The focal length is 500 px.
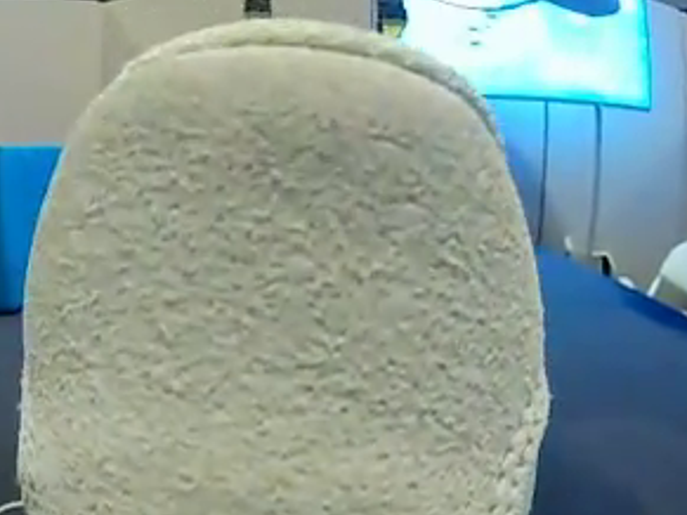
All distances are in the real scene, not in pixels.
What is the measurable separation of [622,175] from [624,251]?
366 mm

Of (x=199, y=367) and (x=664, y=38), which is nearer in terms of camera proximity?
(x=199, y=367)

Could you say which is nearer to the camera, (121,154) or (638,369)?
(121,154)

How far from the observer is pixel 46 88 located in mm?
2216

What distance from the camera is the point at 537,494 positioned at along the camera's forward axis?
16.5cm

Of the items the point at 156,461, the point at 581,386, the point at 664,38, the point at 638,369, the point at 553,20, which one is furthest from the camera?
the point at 664,38

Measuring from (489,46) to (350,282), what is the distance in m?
2.05

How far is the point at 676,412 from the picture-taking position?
0.764 ft

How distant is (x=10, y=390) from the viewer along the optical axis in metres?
0.22

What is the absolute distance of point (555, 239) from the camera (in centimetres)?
216.6

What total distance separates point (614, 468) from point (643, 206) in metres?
2.41

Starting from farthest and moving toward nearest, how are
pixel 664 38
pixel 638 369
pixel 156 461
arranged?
pixel 664 38 > pixel 638 369 > pixel 156 461

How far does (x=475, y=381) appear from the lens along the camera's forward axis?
1.87 inches

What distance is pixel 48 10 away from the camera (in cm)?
213.7

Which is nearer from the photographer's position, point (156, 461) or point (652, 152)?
point (156, 461)

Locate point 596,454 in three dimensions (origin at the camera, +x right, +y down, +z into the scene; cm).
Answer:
(11.7, 8.4, 19.4)

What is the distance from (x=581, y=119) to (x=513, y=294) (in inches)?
92.86

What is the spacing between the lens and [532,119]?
2.13 metres

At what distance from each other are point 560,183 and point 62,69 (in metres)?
2.58

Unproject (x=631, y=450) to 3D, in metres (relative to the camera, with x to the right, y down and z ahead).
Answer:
(0.139, 0.085, 0.195)

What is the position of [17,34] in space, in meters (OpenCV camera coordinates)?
(-1.643, -1.247, 2.029)

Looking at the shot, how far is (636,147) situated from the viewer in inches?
82.11
